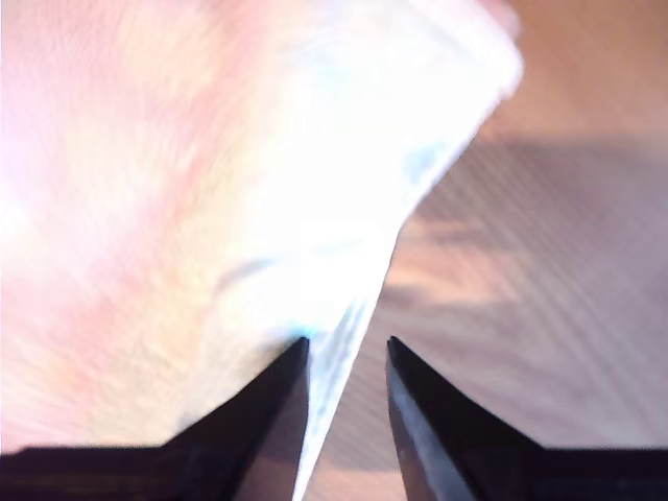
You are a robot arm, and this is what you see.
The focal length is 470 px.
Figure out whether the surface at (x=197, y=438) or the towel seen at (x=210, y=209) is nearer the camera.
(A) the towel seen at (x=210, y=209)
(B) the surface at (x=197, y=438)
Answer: B
